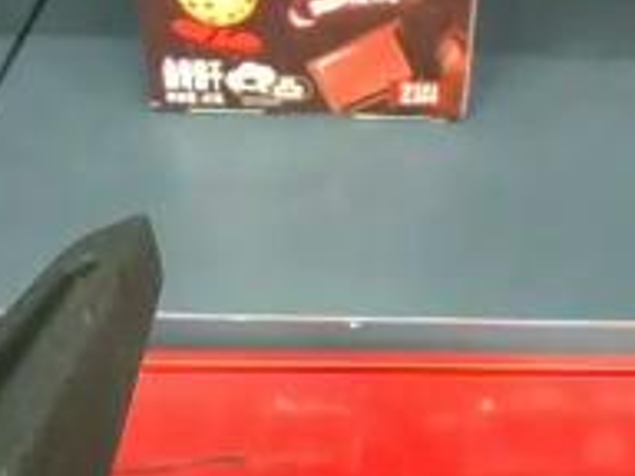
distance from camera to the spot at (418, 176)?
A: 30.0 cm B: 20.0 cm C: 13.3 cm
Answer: A: 30.0 cm
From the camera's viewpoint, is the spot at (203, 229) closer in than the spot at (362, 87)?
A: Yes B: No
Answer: A: Yes
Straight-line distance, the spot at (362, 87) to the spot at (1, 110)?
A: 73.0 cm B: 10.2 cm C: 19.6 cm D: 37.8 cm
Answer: B: 10.2 cm
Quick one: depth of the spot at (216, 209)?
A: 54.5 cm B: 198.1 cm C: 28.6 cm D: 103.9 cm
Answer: C: 28.6 cm
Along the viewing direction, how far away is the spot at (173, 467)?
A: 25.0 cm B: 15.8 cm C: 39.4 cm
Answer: A: 25.0 cm
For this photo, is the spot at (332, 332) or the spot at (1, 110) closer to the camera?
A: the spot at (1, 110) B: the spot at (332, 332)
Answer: B: the spot at (332, 332)
